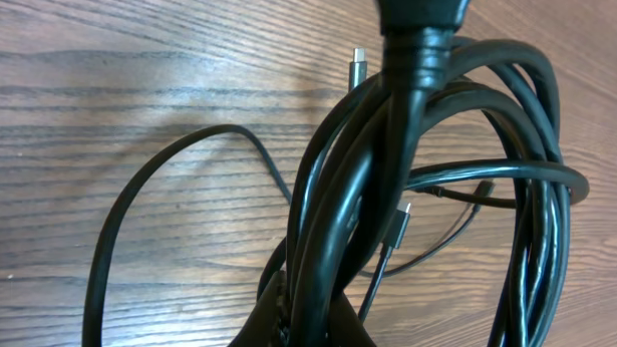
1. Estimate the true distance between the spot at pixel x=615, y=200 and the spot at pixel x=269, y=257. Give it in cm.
56 cm
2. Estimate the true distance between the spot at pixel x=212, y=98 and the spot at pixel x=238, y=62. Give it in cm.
3 cm
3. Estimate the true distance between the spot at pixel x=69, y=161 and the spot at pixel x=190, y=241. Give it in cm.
7 cm
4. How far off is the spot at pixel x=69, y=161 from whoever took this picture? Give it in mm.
162 mm
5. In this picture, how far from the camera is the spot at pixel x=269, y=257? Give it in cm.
22 cm
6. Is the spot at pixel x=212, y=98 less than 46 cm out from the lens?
Yes
